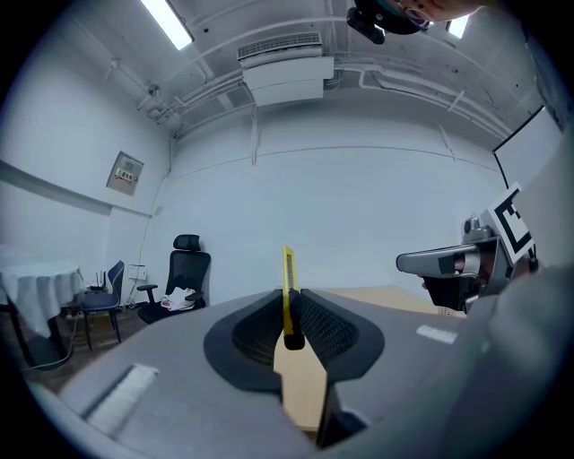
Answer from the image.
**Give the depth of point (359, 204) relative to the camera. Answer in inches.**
42.9

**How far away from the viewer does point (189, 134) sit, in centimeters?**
173.3

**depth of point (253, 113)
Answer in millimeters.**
1423

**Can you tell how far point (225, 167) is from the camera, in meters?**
1.458

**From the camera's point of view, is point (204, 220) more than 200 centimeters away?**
nope

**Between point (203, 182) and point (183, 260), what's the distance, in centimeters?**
96.2

